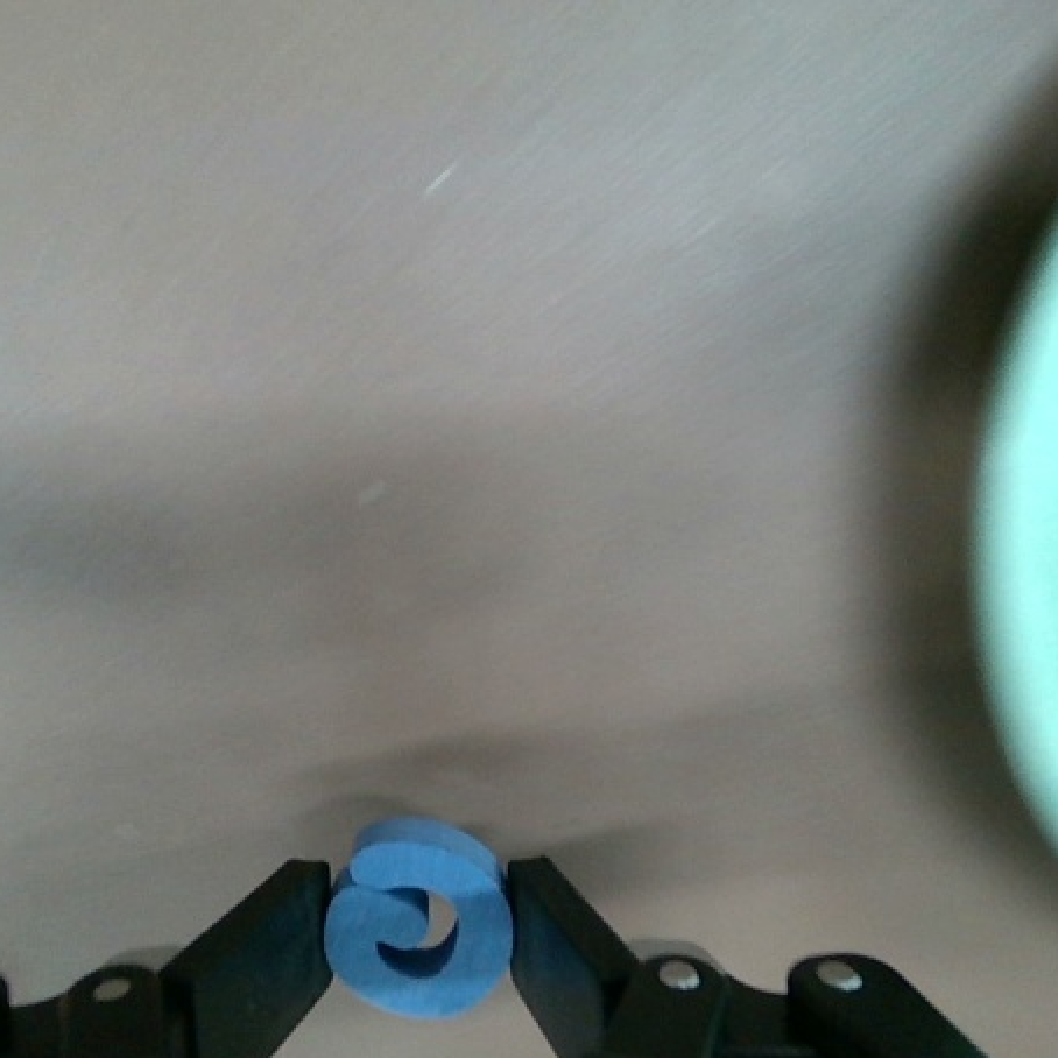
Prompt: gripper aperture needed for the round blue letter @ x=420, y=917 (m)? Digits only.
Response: 0.029

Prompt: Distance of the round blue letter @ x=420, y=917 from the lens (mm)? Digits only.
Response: 143

